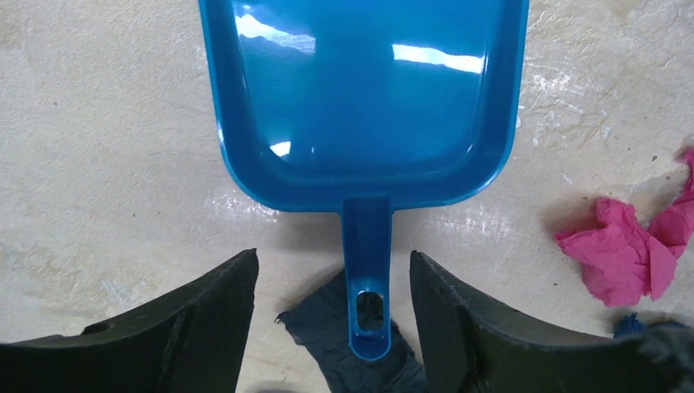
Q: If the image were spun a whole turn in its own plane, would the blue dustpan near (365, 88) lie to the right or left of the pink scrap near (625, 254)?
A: left
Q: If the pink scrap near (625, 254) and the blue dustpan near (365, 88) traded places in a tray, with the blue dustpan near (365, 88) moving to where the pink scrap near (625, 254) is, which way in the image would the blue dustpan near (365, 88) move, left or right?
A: right
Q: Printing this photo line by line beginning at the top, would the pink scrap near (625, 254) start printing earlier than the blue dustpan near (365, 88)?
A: no
